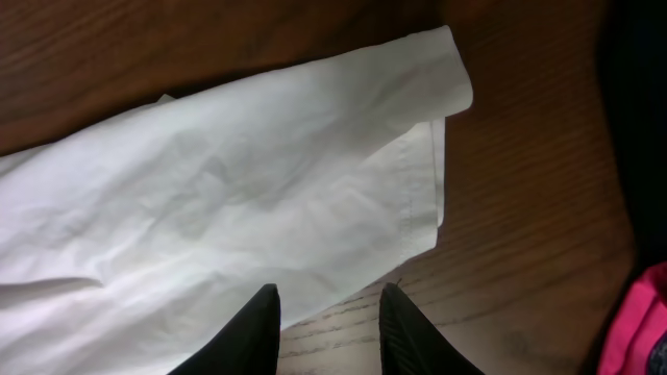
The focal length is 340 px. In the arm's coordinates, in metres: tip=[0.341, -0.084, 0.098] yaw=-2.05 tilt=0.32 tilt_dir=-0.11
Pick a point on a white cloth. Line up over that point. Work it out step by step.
White cloth: at (255, 182)
Going straight down, the gripper lands at: (352, 221)
Gap right in the image ≈ -0.059 m
Gap up in the image ≈ 0.022 m
Image right, in the arm's axes = (cos(yaw), sin(yaw)) = (cos(-2.05), sin(-2.05)) = (-0.461, -0.887)
Image up, in the arm's axes = (-sin(yaw), cos(yaw)) = (0.887, -0.461)
Move = gap right * image right + gap up * image up = -0.059 * (-0.461, -0.887) + 0.022 * (0.887, -0.461) = (0.047, 0.042) m
Goal = tip + move = (0.341, -0.084) + (0.047, 0.042) = (0.388, -0.042) m
Length of the move = sqrt(0.047^2 + 0.042^2) = 0.063 m
Lined up to begin with (within 0.02 m)? 0.063 >= 0.02, so no
